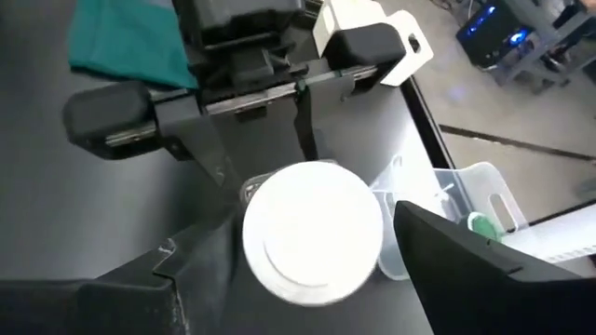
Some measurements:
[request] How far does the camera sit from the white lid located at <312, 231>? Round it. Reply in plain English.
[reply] That's 0.09m.
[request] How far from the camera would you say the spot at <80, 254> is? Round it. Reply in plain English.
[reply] Close to 0.26m.
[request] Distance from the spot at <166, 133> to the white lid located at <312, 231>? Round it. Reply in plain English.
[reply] I'd say 0.10m.
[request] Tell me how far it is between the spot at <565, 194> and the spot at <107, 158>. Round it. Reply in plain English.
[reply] About 3.16m, straight-line.
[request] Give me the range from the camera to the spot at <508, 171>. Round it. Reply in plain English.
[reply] Around 2.22m.
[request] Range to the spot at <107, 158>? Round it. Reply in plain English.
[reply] 0.17m, roughly.
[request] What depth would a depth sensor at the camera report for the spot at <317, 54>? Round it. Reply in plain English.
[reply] Depth: 0.55m.
